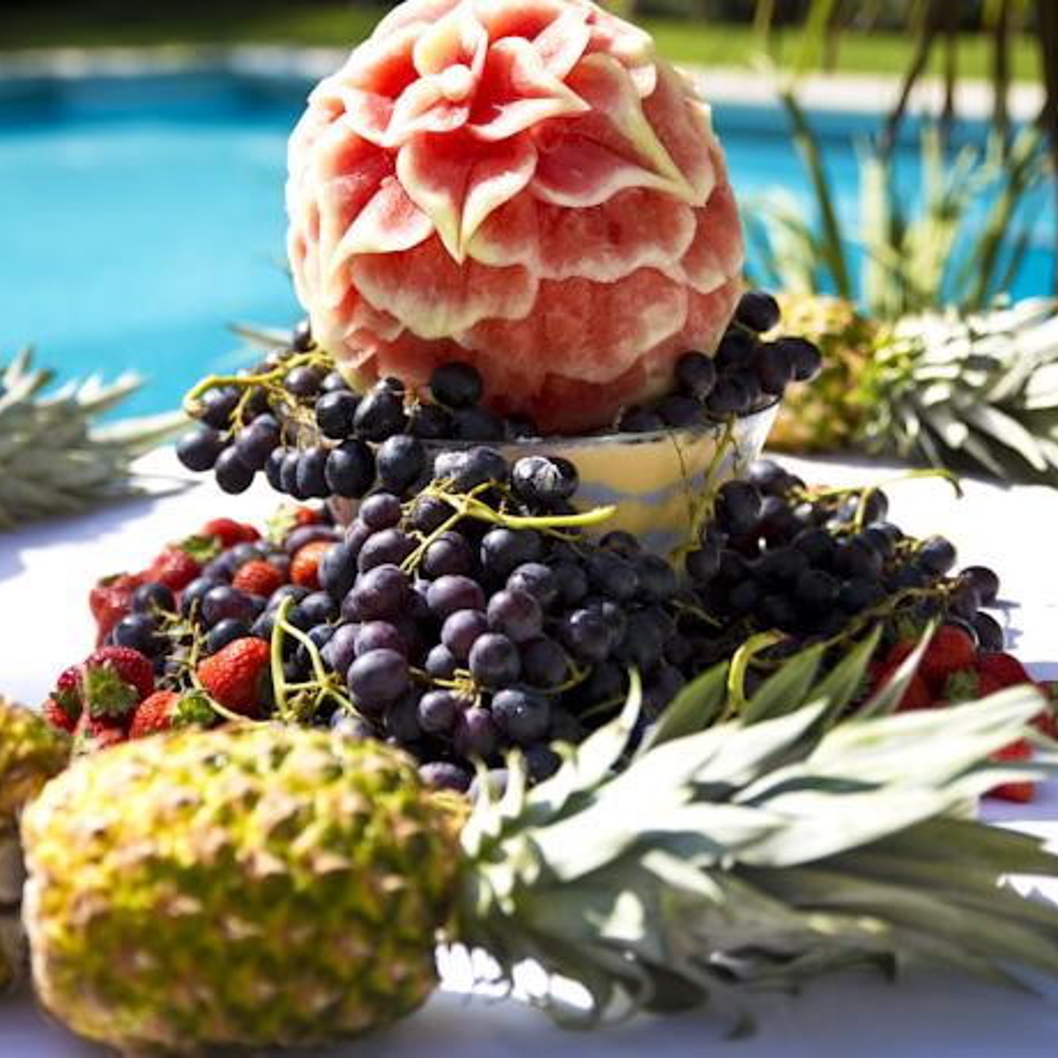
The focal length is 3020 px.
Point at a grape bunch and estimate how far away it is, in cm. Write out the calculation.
Pixel: (447, 412)
Opposite edges: (175, 449), (815, 366)
Size in pixels = sqrt((815 - 175)**2 + (449 - 366)**2) = 645 px
Actual size ~ 26.2 cm
Distance = focal length * actual size / size in pixels = 3020 * 26.2 / 645 = 122.7 cm
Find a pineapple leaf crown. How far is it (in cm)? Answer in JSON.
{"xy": [771, 847], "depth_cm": 94.0}
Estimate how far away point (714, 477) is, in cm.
123.6
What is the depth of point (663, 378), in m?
1.24
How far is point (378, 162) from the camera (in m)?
1.21
